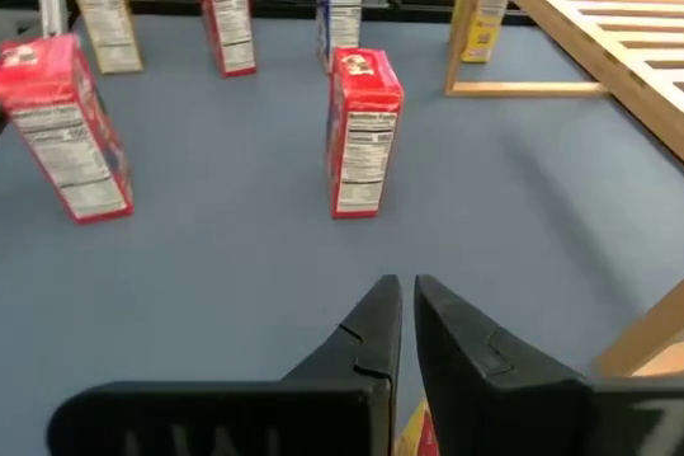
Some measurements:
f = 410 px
what is distance of the red box seen at (43, 89) to the camera
Give it in inches.
About 9.9 inches.

How broad is the red box seen at (43, 89)? Give it in inches.
About 2.1 inches.

What is the true length of the red box seen at (43, 89), not its size in pixels? Give it in inches.
About 5.1 inches.

